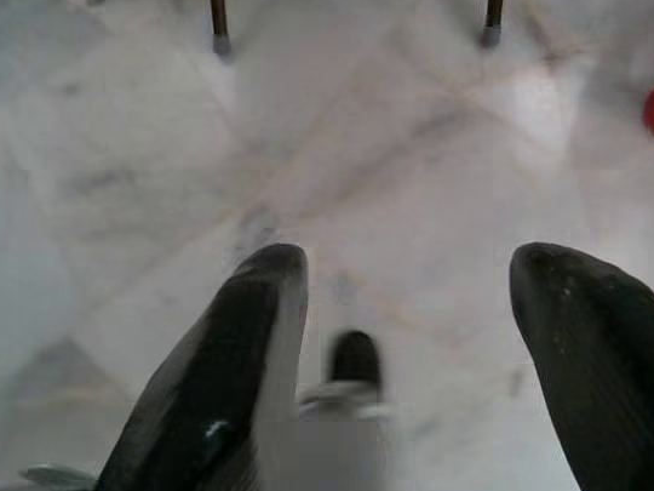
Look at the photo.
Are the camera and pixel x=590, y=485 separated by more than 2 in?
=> Yes
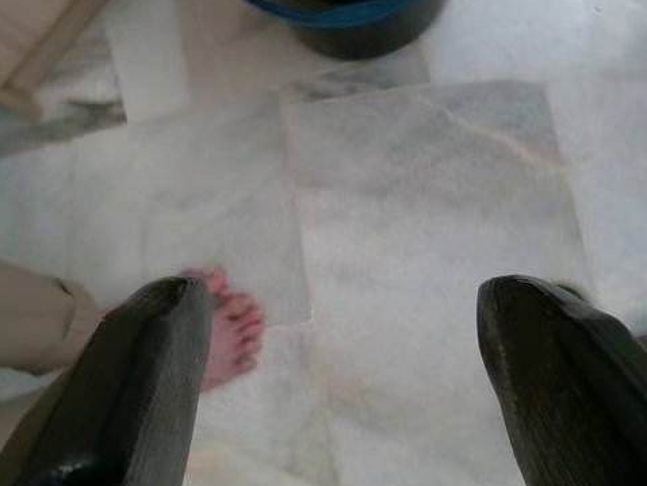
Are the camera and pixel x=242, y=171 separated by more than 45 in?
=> No
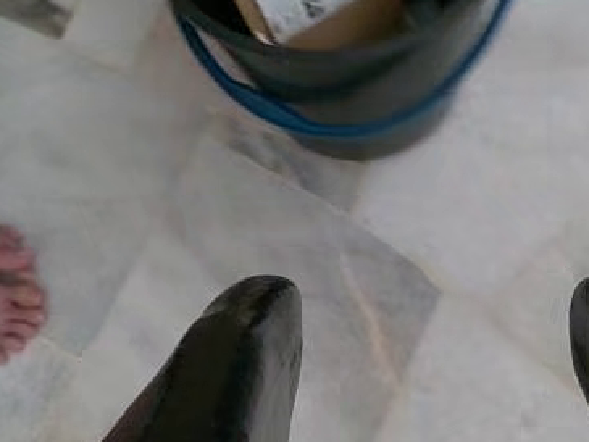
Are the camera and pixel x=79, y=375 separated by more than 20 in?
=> Yes
